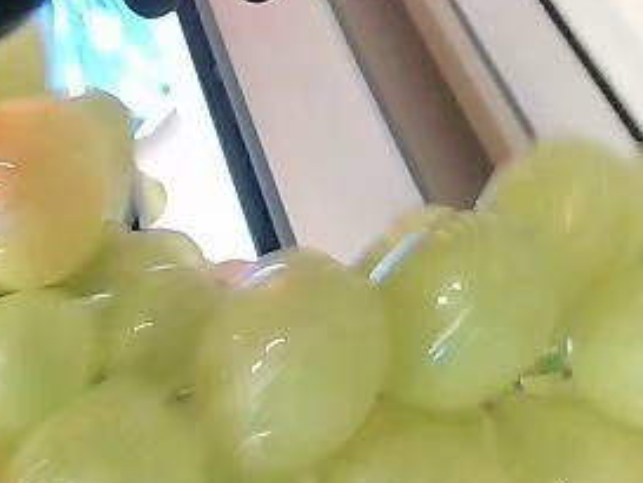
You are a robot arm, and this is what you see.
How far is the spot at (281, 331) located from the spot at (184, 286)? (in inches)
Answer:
0.7 in.
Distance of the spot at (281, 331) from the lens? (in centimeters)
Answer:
7.2 cm.
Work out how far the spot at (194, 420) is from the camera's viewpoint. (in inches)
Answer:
3.1 in.
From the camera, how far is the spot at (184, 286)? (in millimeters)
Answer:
86 mm.
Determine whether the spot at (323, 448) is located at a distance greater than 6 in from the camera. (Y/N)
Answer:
N.
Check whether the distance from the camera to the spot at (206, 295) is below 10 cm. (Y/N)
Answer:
Y.
